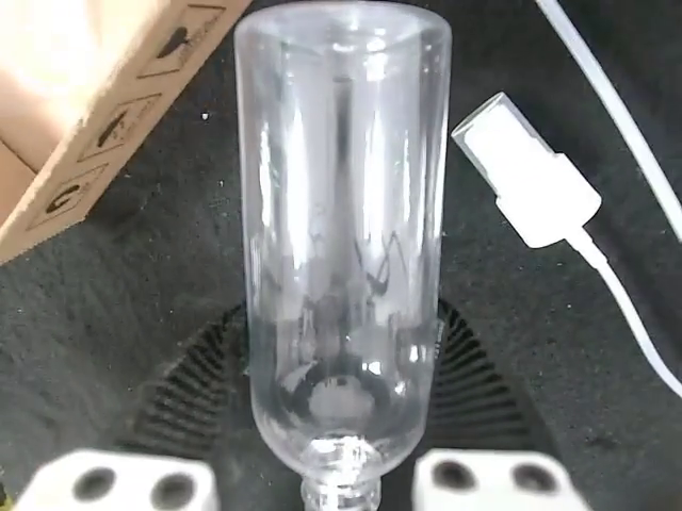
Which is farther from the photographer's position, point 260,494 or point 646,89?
point 260,494

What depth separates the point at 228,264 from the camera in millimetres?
187

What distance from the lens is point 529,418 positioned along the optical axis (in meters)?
0.087

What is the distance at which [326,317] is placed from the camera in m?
0.112

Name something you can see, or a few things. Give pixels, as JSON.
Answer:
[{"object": "glossy clear plastic bottle", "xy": [341, 213]}]

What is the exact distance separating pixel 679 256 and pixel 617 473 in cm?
9.2

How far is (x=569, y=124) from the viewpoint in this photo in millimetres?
139

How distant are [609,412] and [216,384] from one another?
0.485 ft

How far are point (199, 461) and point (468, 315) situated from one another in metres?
0.115

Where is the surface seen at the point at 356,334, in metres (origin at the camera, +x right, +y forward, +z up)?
(0.005, 0.111, -0.020)

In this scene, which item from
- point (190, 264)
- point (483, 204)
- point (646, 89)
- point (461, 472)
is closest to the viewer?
point (461, 472)

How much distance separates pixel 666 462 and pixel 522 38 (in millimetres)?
161

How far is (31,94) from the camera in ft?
0.571

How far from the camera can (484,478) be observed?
0.075 m

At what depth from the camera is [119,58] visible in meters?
0.107

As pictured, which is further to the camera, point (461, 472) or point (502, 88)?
point (502, 88)

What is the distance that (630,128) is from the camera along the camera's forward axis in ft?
0.425

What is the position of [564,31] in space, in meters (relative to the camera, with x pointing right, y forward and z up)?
(0.059, 0.125, 0.056)
